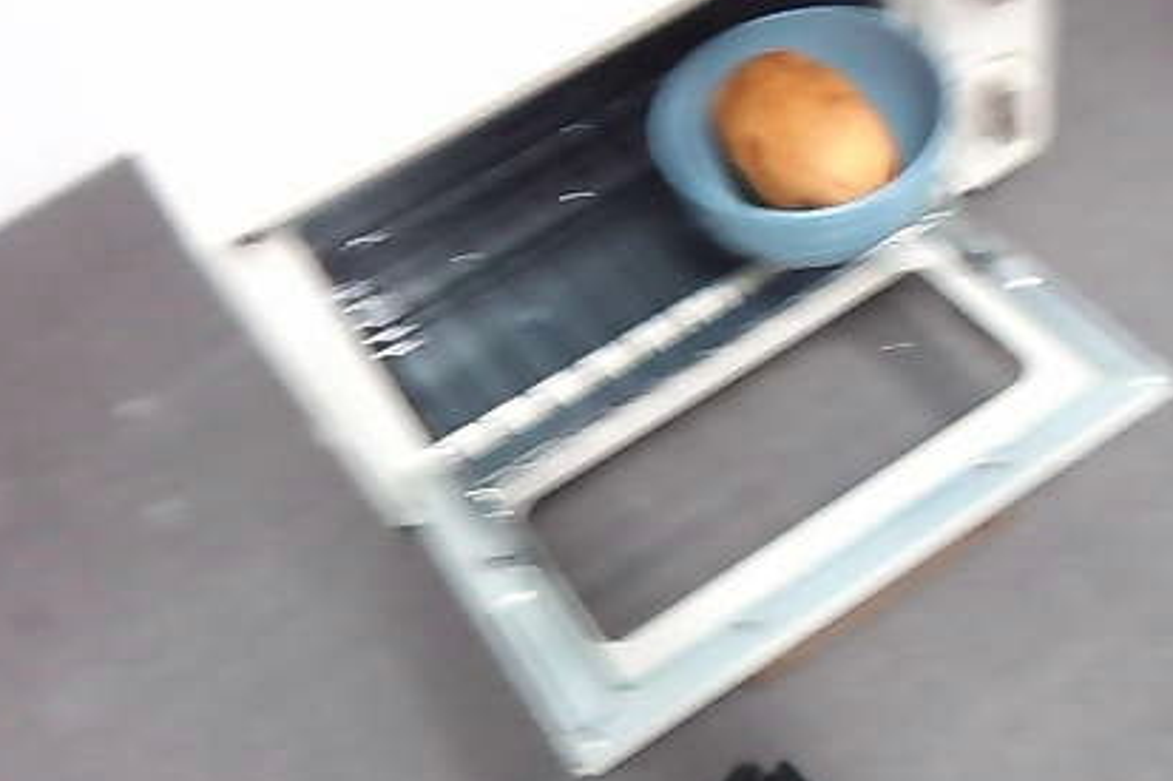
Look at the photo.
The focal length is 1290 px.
The real-world width of the bowl is close to 11.7 cm.
The physical width of the potato comes out to 6.1 cm.
Between the potato at pixel (x=808, y=140) and the bowl at pixel (x=876, y=49), the distance is 5.1 cm.
The camera depth at the bowl is 53.8 cm.
